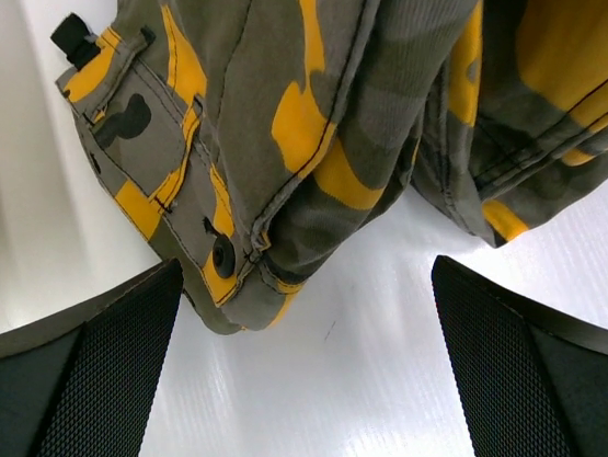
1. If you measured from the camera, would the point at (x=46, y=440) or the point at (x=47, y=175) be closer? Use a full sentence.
In the depth comparison of the point at (x=46, y=440) and the point at (x=47, y=175), the closer one is the point at (x=46, y=440).
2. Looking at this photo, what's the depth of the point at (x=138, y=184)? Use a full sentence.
The point at (x=138, y=184) has a depth from the camera of 202 millimetres.
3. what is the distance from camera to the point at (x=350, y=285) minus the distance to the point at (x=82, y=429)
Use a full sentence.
Compared with the point at (x=82, y=429), the point at (x=350, y=285) is farther from the lens by 129 millimetres.
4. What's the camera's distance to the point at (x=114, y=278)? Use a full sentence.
In this image, the depth of the point at (x=114, y=278) is roughly 224 millimetres.
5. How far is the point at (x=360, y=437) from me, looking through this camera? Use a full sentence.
The distance from the camera to the point at (x=360, y=437) comes out to 206 millimetres.
